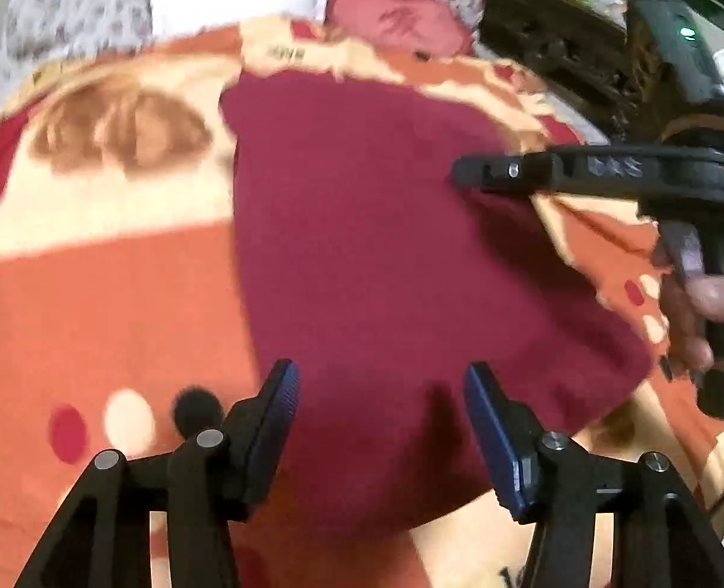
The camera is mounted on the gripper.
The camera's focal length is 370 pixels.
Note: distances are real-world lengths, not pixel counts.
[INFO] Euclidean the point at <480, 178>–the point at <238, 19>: 695 millimeters.
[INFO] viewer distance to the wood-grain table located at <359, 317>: Wood-grain table not visible.
